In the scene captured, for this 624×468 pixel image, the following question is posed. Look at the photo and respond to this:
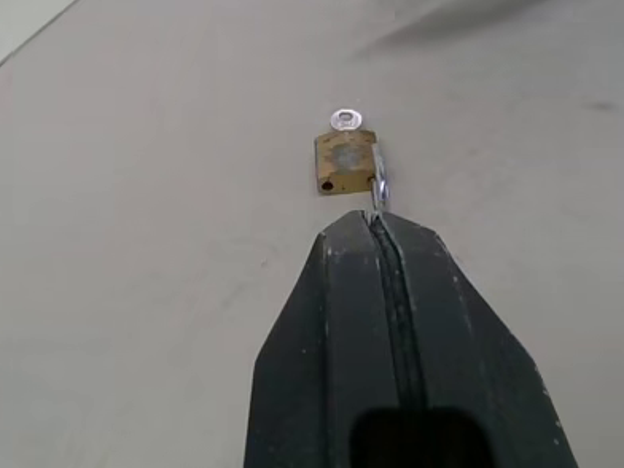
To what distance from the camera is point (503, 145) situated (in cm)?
21.8

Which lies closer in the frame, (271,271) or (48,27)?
(271,271)

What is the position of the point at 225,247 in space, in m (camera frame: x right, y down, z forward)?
(-0.028, 0.004, 0.204)

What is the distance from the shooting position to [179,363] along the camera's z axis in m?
0.178

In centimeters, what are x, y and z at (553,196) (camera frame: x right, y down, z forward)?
(7.7, -1.2, 19.9)

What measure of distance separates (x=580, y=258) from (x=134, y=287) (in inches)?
5.29

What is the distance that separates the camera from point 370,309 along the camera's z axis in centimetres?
6.8

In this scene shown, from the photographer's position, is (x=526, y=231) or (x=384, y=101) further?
(x=384, y=101)

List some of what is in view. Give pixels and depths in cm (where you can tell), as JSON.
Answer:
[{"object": "small silvery ring", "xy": [349, 120]}, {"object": "padlock", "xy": [346, 159], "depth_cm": 21.4}]

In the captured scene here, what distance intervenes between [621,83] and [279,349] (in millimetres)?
211

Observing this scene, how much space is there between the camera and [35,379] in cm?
18.0

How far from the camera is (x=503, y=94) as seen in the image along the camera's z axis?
23.5cm

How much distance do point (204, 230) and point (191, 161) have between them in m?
0.036

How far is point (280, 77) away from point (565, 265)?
139 mm

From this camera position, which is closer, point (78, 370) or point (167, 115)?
point (78, 370)

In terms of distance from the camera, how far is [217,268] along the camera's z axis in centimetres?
19.9

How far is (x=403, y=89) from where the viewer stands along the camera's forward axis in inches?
9.63

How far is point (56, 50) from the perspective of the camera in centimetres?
30.4
